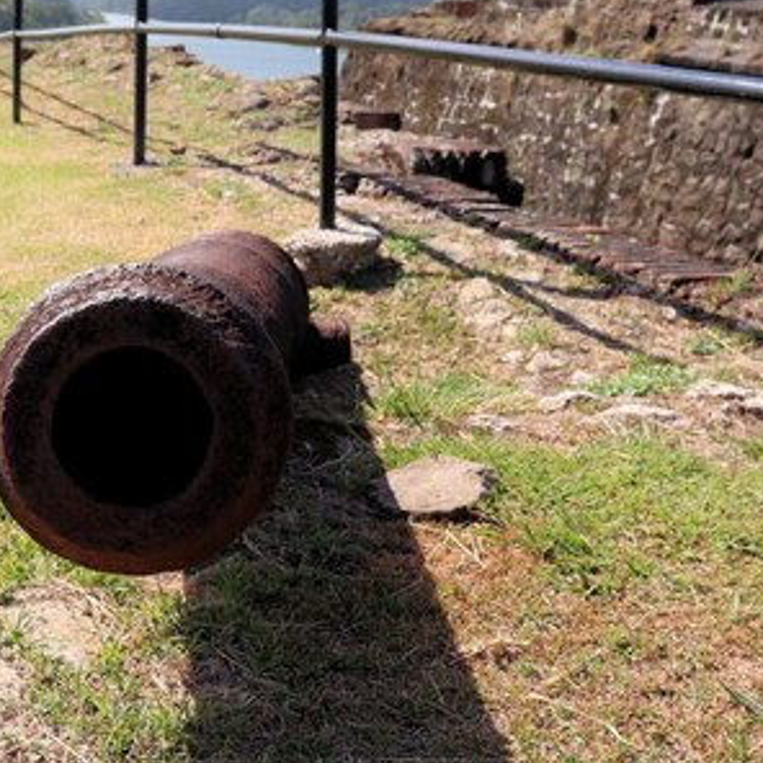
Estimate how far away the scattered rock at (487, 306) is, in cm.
425.4
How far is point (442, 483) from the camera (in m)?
2.836
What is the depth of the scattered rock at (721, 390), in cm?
346.1
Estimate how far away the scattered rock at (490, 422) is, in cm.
334.3
